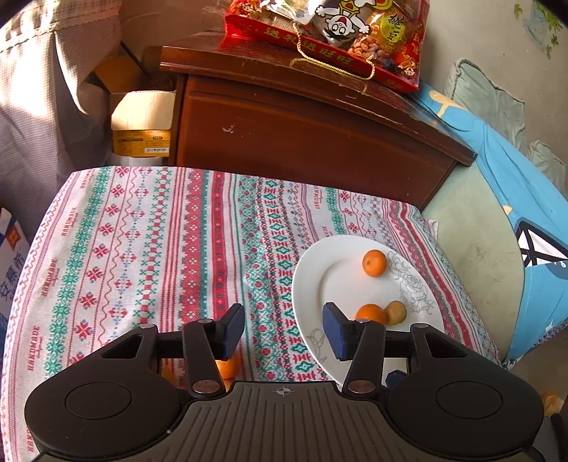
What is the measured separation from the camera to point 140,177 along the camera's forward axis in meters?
0.28

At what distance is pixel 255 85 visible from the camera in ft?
0.86

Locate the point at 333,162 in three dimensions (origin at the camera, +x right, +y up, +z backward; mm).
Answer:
(70, 119, -363)

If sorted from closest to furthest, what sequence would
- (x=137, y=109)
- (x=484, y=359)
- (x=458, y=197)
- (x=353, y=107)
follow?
1. (x=484, y=359)
2. (x=353, y=107)
3. (x=137, y=109)
4. (x=458, y=197)

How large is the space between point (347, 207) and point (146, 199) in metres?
0.28

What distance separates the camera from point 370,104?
0.922 feet

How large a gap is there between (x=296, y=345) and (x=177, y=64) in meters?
0.31

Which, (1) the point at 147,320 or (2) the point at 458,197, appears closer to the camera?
(1) the point at 147,320

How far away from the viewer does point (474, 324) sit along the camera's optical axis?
302mm

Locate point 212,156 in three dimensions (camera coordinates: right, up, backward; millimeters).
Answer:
(-97, 118, -328)

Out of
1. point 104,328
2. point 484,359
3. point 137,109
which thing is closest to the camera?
point 484,359

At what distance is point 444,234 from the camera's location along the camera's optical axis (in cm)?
42.3

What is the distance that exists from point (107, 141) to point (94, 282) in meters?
0.35

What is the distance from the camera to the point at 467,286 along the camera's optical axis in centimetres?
36.4

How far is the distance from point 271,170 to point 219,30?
45.9 cm

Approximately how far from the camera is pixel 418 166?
38.1 centimetres

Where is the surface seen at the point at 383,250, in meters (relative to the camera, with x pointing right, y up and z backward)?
(0.131, -0.007, -0.336)

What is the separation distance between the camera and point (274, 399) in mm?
55

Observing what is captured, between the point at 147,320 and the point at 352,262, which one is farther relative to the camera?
the point at 352,262

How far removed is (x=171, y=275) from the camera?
23.1 cm

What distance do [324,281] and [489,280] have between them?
0.28 meters

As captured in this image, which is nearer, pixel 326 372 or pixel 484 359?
pixel 484 359

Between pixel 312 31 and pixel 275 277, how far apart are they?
0.43 metres
